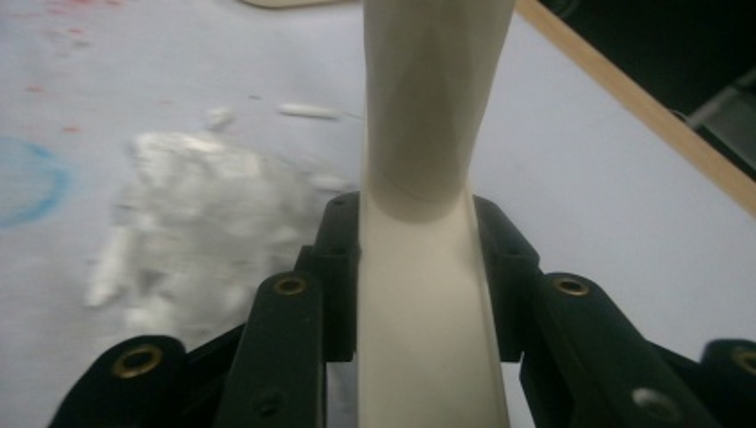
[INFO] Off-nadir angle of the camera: 36 degrees
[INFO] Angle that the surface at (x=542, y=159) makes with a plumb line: 90 degrees
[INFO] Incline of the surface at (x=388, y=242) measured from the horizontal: 17 degrees
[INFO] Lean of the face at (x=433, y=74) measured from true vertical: 7 degrees
